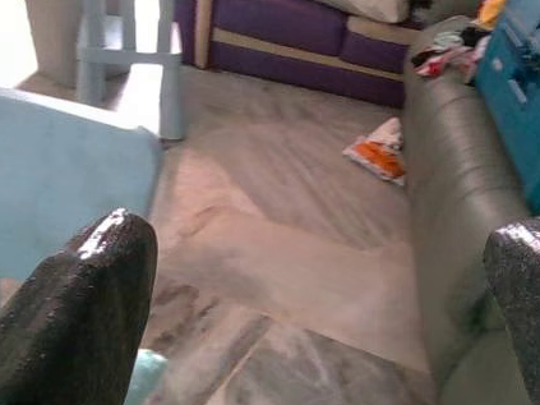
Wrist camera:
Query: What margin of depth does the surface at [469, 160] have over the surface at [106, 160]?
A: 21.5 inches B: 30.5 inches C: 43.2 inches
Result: A: 21.5 inches
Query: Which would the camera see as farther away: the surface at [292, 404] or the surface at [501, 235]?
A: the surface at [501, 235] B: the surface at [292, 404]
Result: B: the surface at [292, 404]
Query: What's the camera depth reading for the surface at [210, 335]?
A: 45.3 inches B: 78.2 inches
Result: A: 45.3 inches
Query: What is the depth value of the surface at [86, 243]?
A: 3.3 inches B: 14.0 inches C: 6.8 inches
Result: A: 3.3 inches
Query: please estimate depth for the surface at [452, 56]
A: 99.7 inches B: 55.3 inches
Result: B: 55.3 inches
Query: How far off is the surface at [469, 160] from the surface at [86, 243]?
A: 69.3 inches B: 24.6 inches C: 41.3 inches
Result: C: 41.3 inches
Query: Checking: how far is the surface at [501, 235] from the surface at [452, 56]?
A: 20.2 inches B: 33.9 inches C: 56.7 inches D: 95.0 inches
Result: C: 56.7 inches
